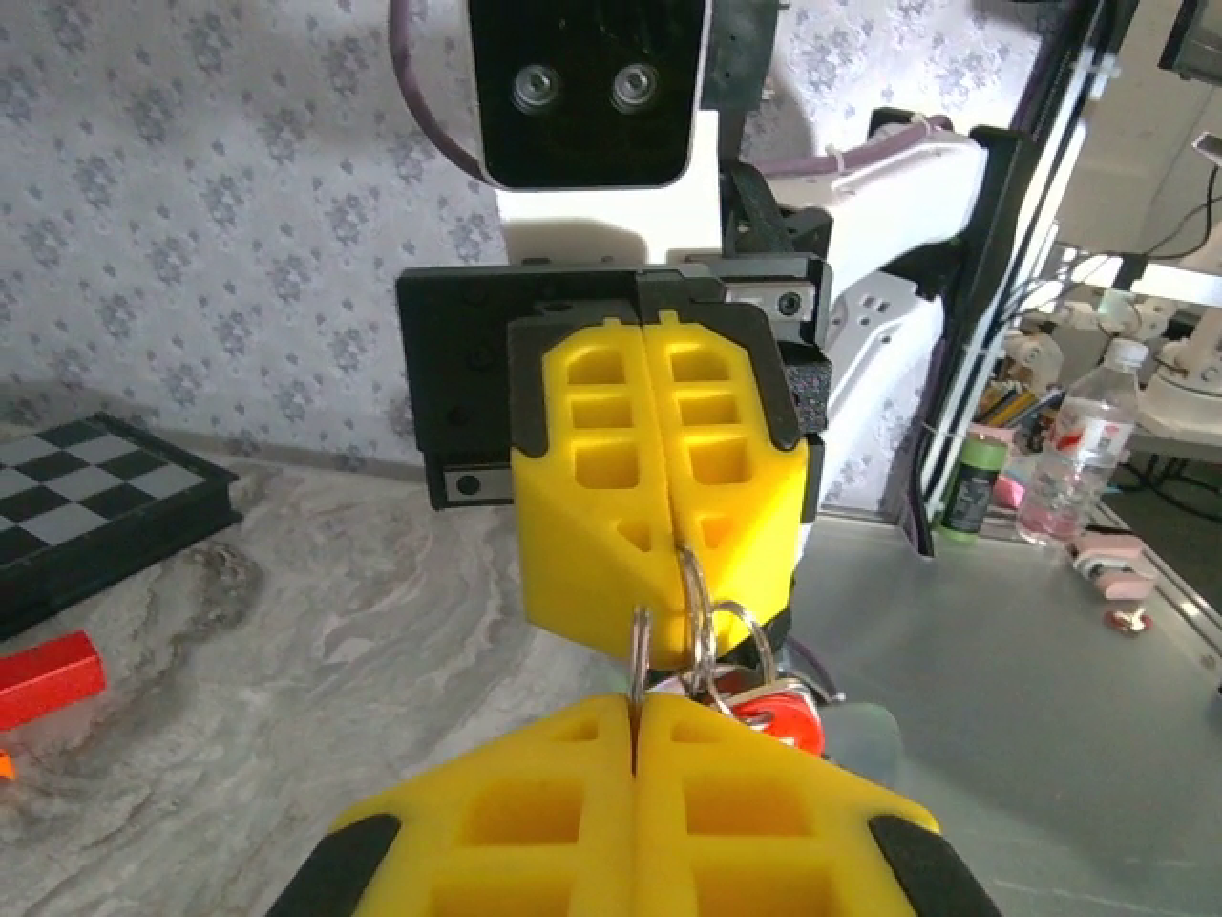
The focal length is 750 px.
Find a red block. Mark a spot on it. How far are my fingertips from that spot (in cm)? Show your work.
Where the fingertips would meet: at (630, 741), depth ≈ 9.3 cm
Red block: at (48, 677), depth ≈ 43.4 cm
Ahead = object depth - fingertip depth = 43.4 - 9.3 = 34.1 cm
Right of the fingertips ≈ -33.6 cm
Down from the fingertips ≈ 9.2 cm
Total distance = √(ahead² + right² + down²) = √(34.1² + (-33.6)² + 9.2²) = 48.7 cm
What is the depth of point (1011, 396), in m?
0.760
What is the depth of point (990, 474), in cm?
75.6
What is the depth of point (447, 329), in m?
0.164
